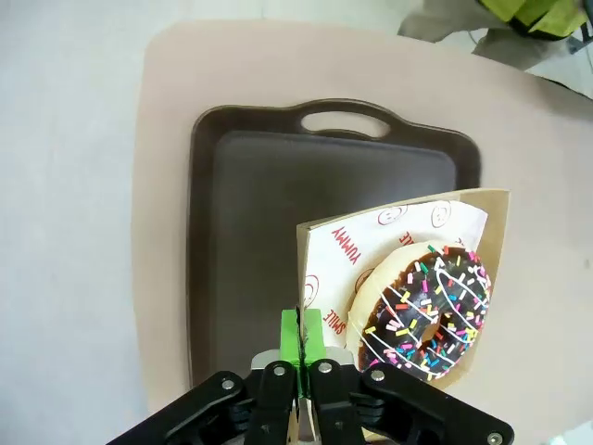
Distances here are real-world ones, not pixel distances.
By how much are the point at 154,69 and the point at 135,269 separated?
21.5 cm

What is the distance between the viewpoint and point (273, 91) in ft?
1.03

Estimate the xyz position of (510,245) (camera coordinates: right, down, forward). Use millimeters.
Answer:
(255, 21, 341)

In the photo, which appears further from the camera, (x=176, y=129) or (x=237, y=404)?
(x=176, y=129)

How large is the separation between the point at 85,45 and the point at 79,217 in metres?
0.42

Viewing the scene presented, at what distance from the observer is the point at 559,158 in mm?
330

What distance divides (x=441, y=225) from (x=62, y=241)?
0.49 m

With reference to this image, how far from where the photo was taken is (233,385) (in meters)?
0.09

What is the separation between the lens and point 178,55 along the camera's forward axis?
0.31 m

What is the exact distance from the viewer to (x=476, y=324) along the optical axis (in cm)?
17.1

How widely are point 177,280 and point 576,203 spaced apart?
0.51m

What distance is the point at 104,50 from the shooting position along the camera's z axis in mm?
530

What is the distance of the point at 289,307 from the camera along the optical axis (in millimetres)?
339

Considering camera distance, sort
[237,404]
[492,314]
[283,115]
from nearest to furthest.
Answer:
[237,404] < [283,115] < [492,314]

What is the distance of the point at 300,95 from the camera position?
0.32 m

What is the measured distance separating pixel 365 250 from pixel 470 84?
29.0 centimetres

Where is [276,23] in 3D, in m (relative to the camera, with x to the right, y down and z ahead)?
(-0.020, -0.213, 0.306)

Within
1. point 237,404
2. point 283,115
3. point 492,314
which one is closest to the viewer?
point 237,404

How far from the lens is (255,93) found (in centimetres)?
31.4

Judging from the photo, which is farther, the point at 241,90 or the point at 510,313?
the point at 510,313

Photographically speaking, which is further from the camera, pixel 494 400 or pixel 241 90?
pixel 494 400

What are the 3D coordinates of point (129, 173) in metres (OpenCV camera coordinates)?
(-0.185, -0.059, 0.339)

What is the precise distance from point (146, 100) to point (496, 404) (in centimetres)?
59.1
